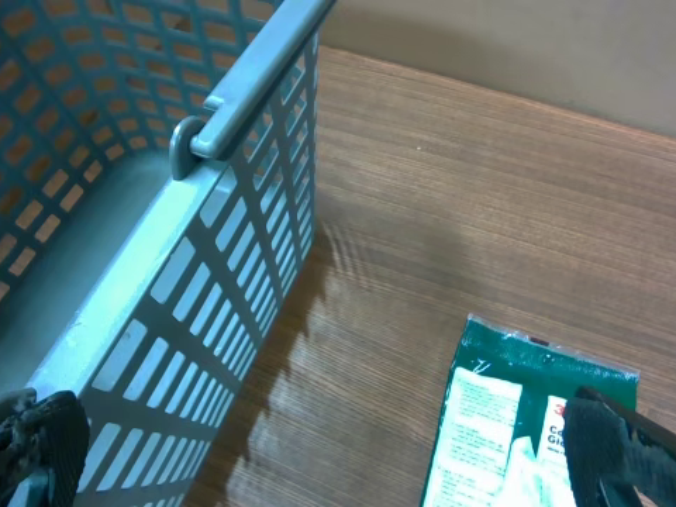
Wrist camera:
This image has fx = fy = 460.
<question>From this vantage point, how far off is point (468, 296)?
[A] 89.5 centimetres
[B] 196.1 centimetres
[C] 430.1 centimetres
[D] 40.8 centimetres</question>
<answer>[D]</answer>
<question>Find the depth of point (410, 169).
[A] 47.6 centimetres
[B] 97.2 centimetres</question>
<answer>[A]</answer>
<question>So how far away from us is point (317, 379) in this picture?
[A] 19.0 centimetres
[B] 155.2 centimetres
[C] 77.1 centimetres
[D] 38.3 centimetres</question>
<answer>[D]</answer>
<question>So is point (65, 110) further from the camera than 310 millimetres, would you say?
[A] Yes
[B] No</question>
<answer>[A]</answer>
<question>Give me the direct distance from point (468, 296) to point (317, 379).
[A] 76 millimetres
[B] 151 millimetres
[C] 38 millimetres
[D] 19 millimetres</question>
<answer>[B]</answer>
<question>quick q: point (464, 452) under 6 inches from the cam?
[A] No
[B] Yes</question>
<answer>[A]</answer>
